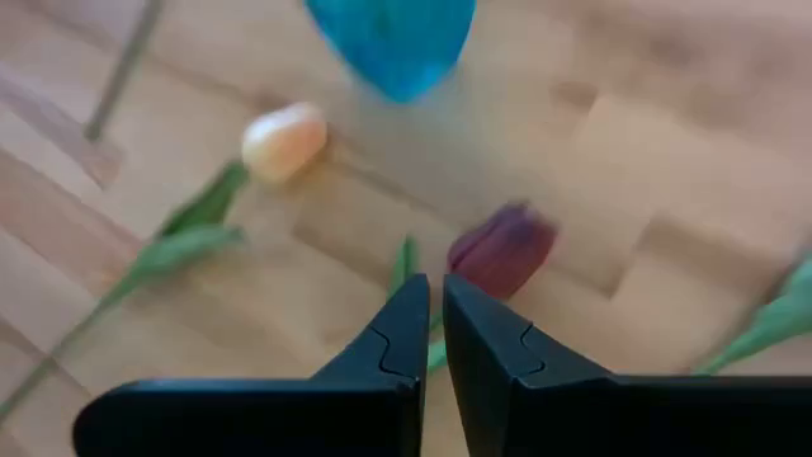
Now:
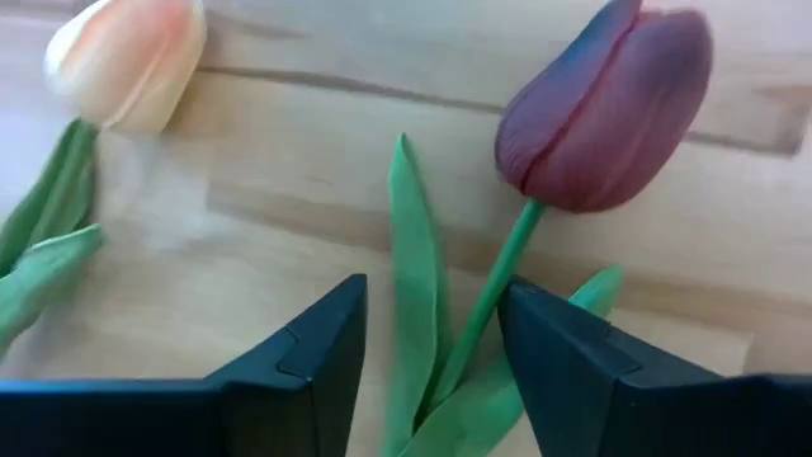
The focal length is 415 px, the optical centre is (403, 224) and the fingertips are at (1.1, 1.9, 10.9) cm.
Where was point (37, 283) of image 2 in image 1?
[192, 248]
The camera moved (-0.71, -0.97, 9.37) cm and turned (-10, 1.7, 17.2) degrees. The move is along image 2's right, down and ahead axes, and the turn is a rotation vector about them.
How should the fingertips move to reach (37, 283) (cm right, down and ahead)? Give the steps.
In image 1: (192, 248)
Lens distortion: small
With the camera's turn undone = (192, 248) rotated by (10, -1.7, -17.2) degrees = (184, 240)
Disparity in x = 184 − 37 = 147 px
Pixels from centre = 184 − 403 = -219 px
Depth = (focal length × move right − pixels from centre × move ahead) / disparity = (415 × (-0.71) − (-219) × 9.37) / 147 = (-294.65 − (-2052.03)) / 147 = 1757.38 / 147 = 12.0 cm
Right of the camera ≈ -10.8 cm
Down from the camera ≈ 1.7 cm
From the fingertips = (right, down, depth) − fingertips = (-10.8, 1.7, 12.0) − (1.1, 1.9, 10.9) = (-11.9, -0.2, 1.1) cm
Would the fingertips close on that exact spot? no
